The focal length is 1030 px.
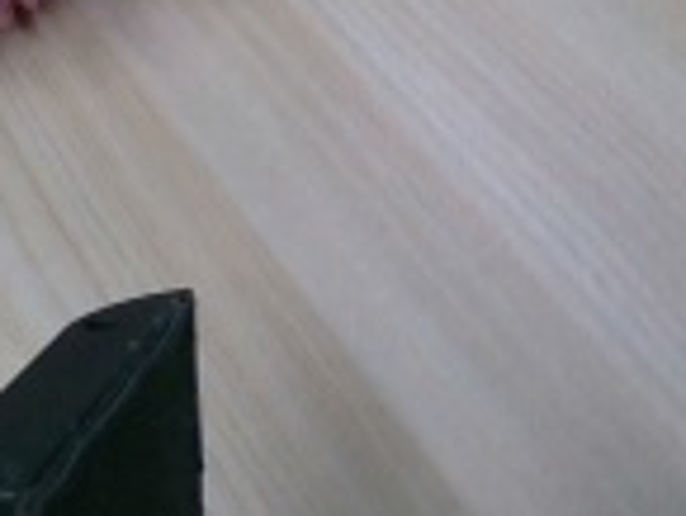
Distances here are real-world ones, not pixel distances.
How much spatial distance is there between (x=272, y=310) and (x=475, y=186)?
36 mm

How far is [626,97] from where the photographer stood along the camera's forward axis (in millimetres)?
158

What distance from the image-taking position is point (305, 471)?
0.453 ft

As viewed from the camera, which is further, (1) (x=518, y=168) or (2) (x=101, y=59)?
(2) (x=101, y=59)

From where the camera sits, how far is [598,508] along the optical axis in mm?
130

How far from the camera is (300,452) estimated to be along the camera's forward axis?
0.457ft

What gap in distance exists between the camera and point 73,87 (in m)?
0.174

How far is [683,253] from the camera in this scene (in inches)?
5.69

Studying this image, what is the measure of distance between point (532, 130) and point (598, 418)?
1.87 inches

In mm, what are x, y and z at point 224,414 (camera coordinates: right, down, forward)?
(-16, 22, 144)

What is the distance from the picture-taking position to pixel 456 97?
0.534ft

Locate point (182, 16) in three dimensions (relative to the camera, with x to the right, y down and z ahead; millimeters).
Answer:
(-27, -41, 178)

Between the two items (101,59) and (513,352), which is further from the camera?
(101,59)

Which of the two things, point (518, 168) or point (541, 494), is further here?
point (518, 168)

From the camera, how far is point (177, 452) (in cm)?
8.9

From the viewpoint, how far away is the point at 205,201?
0.526 feet

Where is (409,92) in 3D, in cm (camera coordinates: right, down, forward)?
(1.1, -2.6, 16.4)

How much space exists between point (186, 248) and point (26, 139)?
0.035m

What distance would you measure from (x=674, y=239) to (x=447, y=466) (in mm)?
47

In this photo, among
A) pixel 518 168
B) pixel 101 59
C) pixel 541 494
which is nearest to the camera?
pixel 541 494

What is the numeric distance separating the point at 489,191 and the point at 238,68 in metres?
0.048

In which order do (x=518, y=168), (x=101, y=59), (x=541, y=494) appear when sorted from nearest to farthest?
1. (x=541, y=494)
2. (x=518, y=168)
3. (x=101, y=59)

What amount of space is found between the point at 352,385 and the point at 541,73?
5.9 cm
